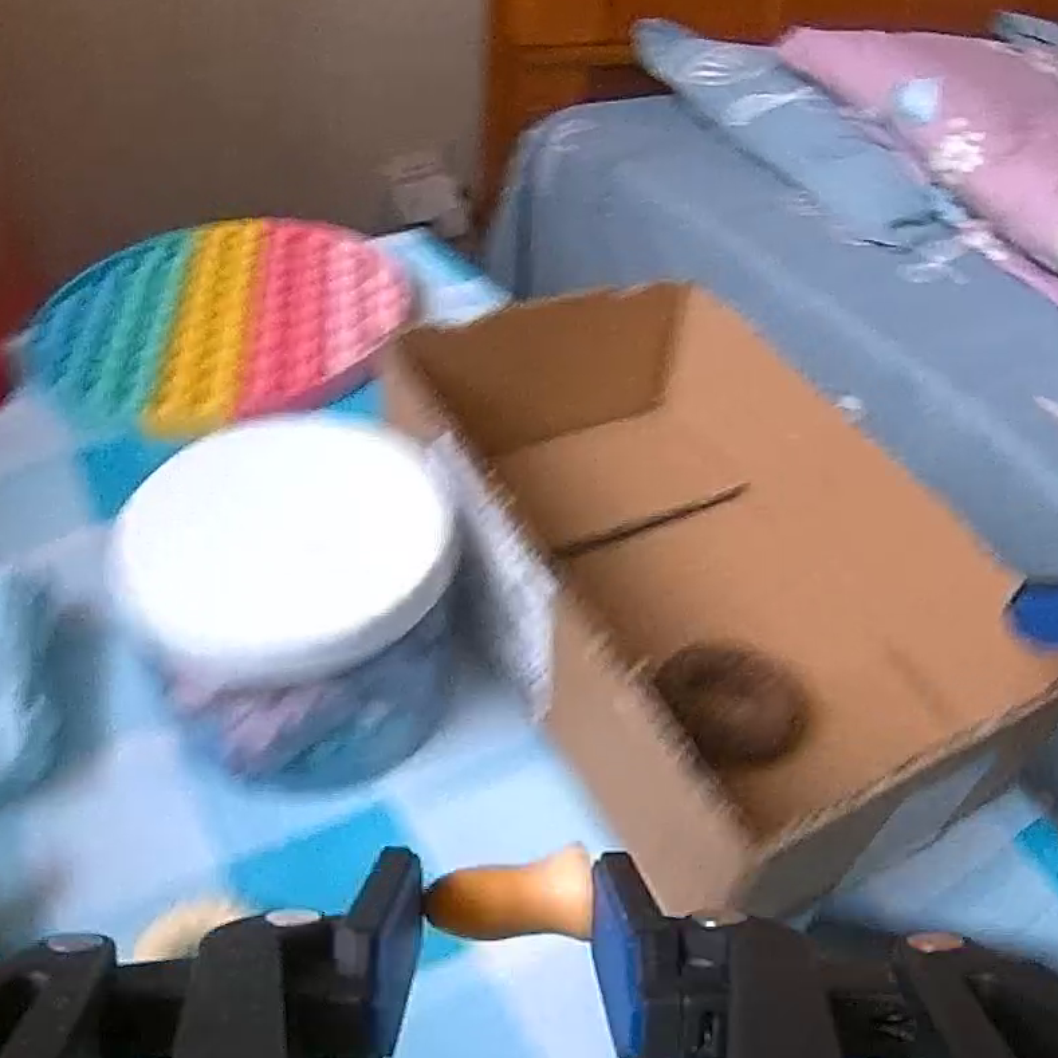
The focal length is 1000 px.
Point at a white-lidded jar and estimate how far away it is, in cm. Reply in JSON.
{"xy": [286, 562], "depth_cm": 26.9}
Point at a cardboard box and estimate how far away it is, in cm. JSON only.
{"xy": [651, 483], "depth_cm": 39.6}
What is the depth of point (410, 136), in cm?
119.1
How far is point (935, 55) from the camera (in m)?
0.85
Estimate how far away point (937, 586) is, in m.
0.31
